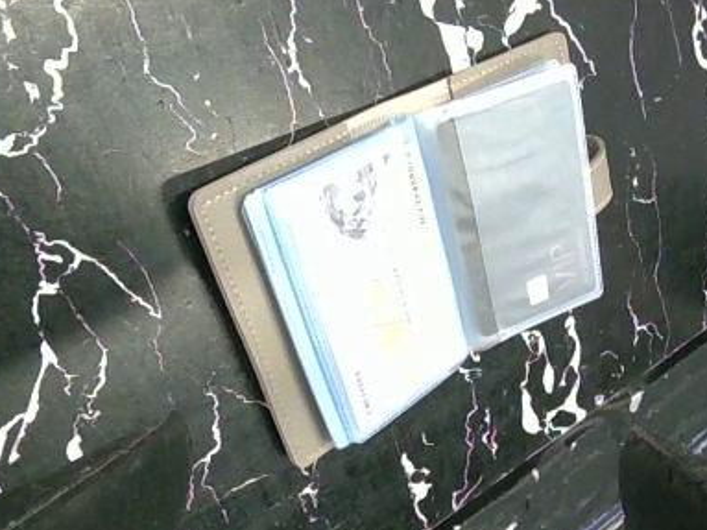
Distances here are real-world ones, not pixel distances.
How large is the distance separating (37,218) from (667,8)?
259 mm

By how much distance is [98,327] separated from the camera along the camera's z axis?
21.3 cm

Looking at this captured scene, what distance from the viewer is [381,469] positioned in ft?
0.923

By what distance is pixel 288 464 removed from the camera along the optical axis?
0.846ft

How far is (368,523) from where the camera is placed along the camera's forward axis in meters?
0.284

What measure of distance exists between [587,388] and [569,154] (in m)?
0.128

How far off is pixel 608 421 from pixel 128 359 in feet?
0.802

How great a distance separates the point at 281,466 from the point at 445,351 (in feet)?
0.238

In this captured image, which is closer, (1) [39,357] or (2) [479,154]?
(1) [39,357]

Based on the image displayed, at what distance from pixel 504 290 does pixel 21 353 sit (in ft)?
0.544

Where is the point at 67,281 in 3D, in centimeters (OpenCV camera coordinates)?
(-7.9, 0.5, 20.6)

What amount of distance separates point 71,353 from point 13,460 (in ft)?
0.114

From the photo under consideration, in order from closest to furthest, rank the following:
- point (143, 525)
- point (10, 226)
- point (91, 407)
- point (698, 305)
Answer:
1. point (143, 525)
2. point (10, 226)
3. point (91, 407)
4. point (698, 305)

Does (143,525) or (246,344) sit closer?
(143,525)

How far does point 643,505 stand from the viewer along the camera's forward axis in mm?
123

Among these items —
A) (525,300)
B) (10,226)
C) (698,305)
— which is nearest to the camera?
(10,226)

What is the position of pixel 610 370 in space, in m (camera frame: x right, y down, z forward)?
(0.126, 0.051, 0.344)

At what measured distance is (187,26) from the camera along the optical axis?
0.209 m

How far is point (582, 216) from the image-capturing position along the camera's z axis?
0.276 metres

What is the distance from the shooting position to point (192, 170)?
21.8cm

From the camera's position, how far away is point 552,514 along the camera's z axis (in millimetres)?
349

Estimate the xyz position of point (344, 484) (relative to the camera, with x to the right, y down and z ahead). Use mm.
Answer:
(-4, 85, 273)

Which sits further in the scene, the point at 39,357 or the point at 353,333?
the point at 353,333
